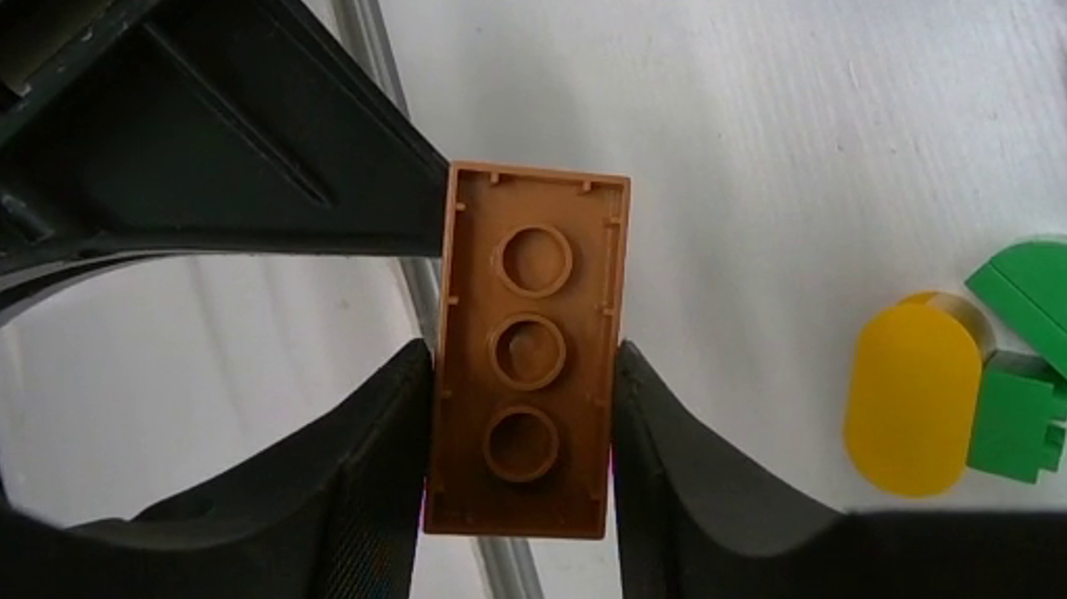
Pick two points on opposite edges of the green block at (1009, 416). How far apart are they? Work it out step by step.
Actual size ≈ 2.4 cm
Edges: (978, 410), (1062, 426)
Apparent size = √((1062 - 978)² + (426 - 410)²) = 86 px
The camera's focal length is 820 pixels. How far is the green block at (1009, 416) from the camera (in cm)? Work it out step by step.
Distance = focal length · actual size / apparent size = 820 · 2.4 / 86 = 22.9 cm
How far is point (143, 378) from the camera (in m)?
0.598
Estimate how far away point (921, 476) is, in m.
0.259
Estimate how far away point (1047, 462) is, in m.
0.240
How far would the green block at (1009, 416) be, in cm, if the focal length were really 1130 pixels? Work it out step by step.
Distance = focal length · actual size / apparent size = 1130 · 2.4 / 86 = 31.5 cm
